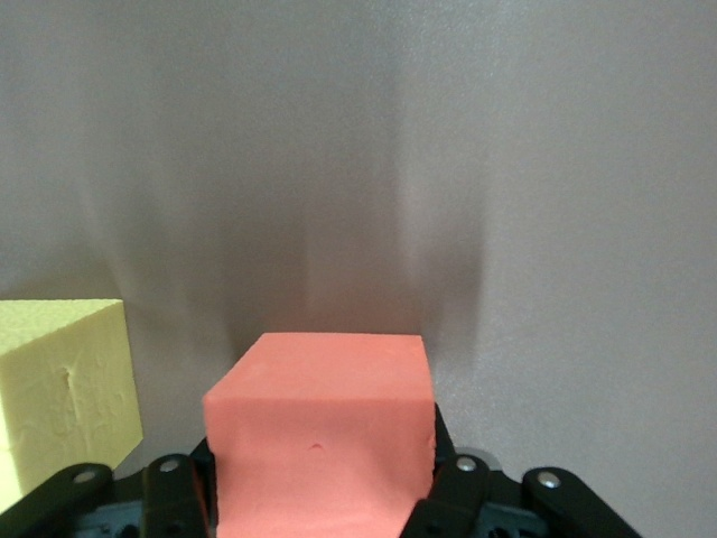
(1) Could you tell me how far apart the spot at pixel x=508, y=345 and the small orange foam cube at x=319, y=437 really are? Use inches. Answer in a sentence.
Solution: The direct distance between the spot at pixel x=508, y=345 and the small orange foam cube at x=319, y=437 works out to 3.5 in.
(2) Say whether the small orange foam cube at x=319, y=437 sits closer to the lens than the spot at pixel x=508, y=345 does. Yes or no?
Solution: Yes
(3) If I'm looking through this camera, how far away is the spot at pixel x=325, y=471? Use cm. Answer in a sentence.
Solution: Along the camera's viewing axis, the spot at pixel x=325, y=471 is 11.3 cm out.
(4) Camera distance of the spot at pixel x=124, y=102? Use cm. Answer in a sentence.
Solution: The spot at pixel x=124, y=102 sits 15.6 cm from the camera.
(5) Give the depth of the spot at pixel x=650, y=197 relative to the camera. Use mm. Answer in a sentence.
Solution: The spot at pixel x=650, y=197 appears at a camera distance of 154 mm.
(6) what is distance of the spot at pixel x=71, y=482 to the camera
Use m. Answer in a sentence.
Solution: The camera is separated from the spot at pixel x=71, y=482 by 0.102 m.
